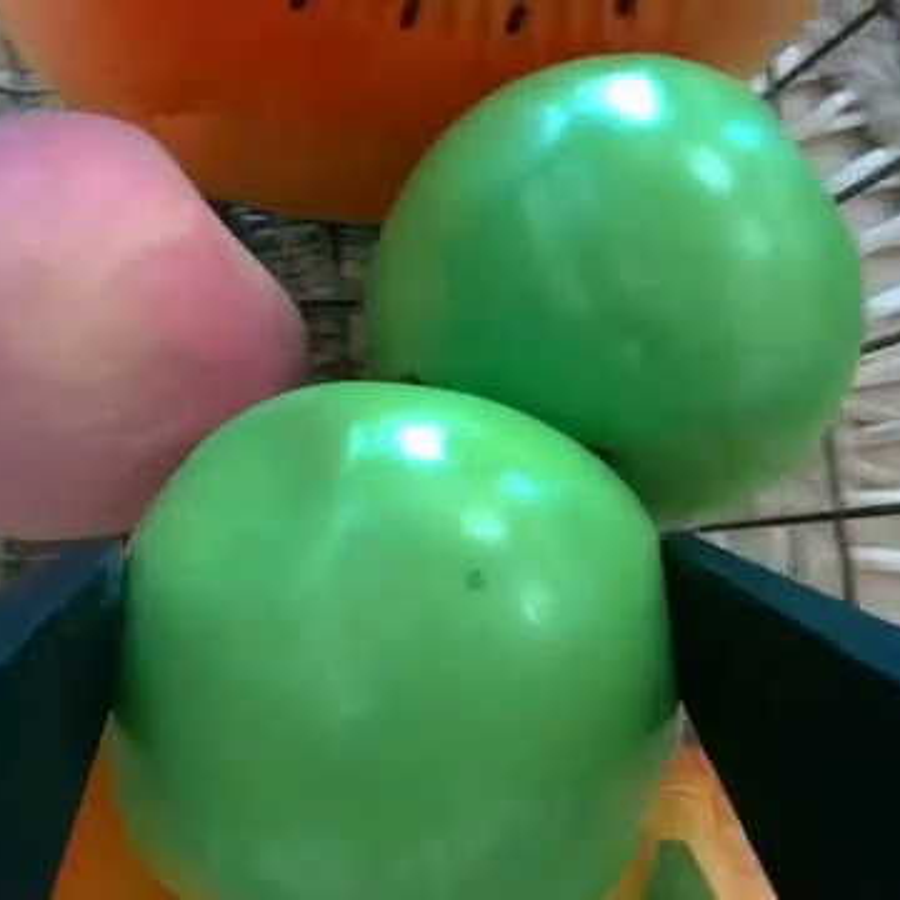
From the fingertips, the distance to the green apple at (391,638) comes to 2.6 centimeters.
